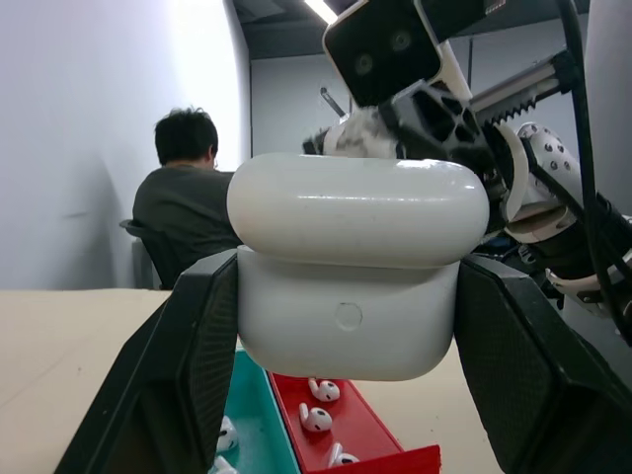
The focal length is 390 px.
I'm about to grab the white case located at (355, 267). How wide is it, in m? 0.051
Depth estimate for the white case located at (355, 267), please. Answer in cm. 8.7
